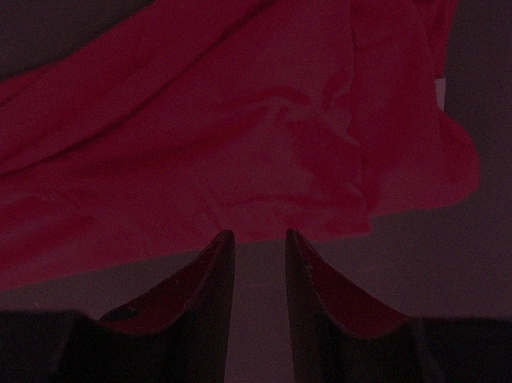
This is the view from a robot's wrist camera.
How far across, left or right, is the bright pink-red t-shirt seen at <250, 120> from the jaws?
From here, 0.6 cm left.
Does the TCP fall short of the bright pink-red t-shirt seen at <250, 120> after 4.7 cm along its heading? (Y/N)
Y.
